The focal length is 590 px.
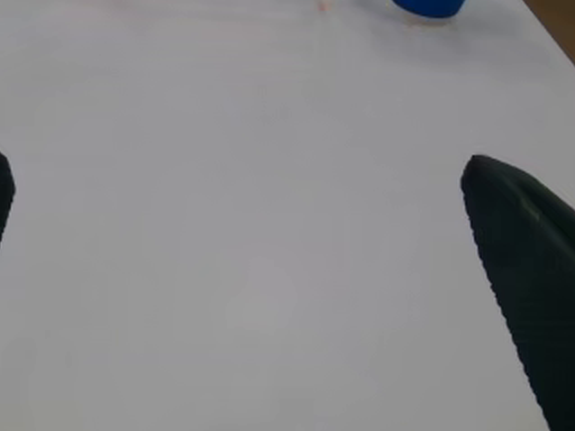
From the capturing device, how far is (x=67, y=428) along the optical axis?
0.994 feet

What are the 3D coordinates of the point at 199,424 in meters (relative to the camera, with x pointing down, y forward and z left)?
(0.116, 0.324, 0.049)

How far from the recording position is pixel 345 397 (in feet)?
1.178

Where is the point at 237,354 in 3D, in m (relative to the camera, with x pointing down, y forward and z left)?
(0.085, 0.361, 0.032)

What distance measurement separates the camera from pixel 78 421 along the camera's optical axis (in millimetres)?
307

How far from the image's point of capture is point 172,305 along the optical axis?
0.374 meters

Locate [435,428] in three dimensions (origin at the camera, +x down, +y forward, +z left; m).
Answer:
(0.123, 0.359, -0.084)

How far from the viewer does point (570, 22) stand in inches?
95.56

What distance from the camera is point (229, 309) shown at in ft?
1.256

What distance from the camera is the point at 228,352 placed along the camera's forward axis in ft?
1.180

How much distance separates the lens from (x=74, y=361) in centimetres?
33.0

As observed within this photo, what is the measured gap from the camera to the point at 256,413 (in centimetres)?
33.7
